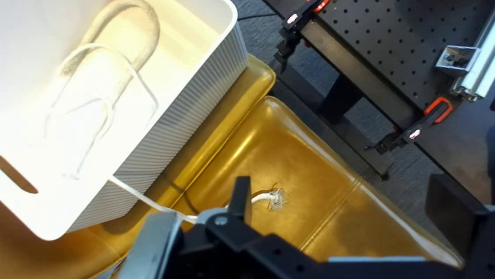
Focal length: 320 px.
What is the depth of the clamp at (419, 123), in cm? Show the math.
Real size ≈ 14.9 cm
Edges: (378, 152), (450, 102)
Size in the image = √((450 - 378)² + (152 - 102)²) = 88 px
Depth = focal length × real size / size in the image = 320 × 14.9 / 88 = 54.2 cm
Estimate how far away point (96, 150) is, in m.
0.569
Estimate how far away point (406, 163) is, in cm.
133.3
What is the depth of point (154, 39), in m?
0.570
